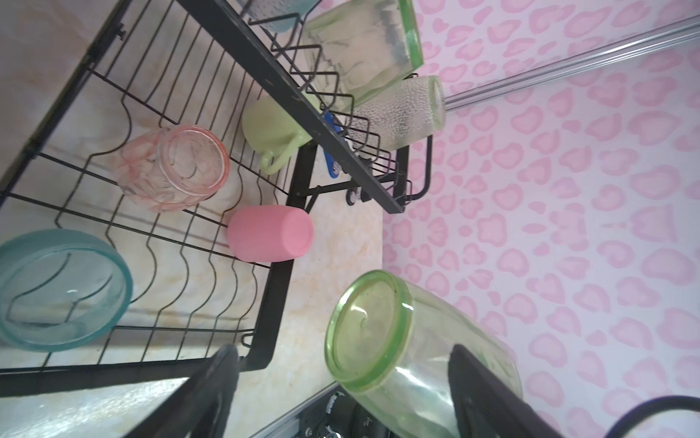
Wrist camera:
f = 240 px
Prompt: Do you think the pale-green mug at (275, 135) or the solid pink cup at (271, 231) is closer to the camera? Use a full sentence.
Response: Depth-wise, of the pale-green mug at (275, 135) and the solid pink cup at (271, 231), the nearer is the solid pink cup.

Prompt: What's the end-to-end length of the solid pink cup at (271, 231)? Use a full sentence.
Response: The true length of the solid pink cup at (271, 231), not its pixel size, is 120 mm.

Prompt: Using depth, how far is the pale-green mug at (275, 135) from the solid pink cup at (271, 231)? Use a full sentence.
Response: The 3D distance between the pale-green mug at (275, 135) and the solid pink cup at (271, 231) comes to 135 mm.

